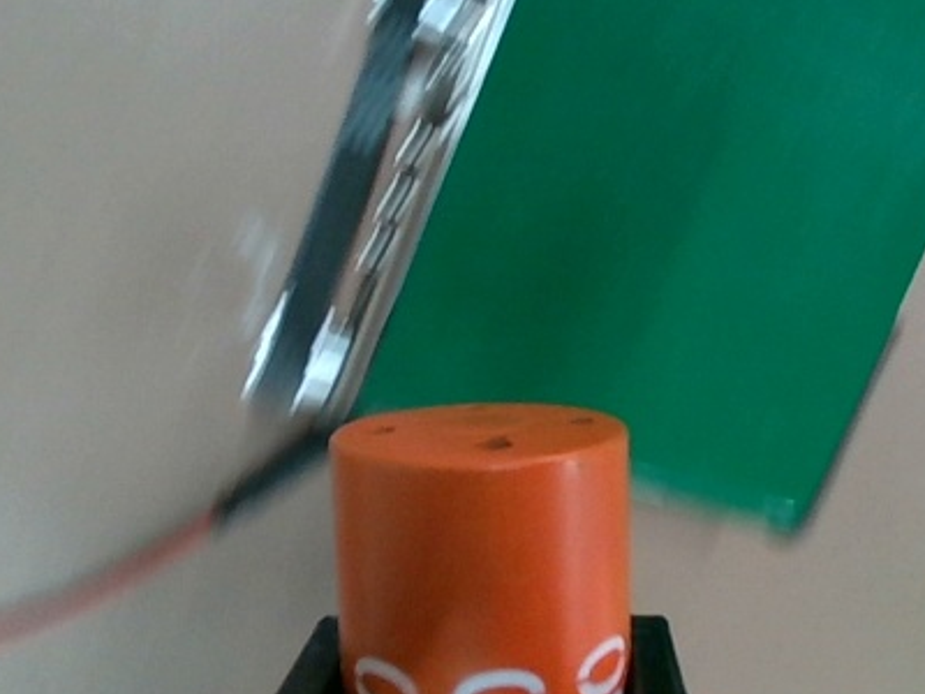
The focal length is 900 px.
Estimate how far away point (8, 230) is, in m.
0.262
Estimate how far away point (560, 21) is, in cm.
23.0
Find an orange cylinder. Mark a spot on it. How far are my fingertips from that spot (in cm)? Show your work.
Where the fingertips would meet: at (494, 663), depth ≈ 16.4 cm
Orange cylinder: at (484, 512), depth ≈ 11.9 cm
Ahead = object depth − fingertip depth = 11.9 − 16.4 = -4.5 cm
Right of the fingertips ≈ 0.2 cm
Down from the fingertips ≈ -3.7 cm
Distance = √(ahead² + right² + down²) = √((-4.5)² + 0.2² + (-3.7)²) = 5.8 cm
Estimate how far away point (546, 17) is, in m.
0.228
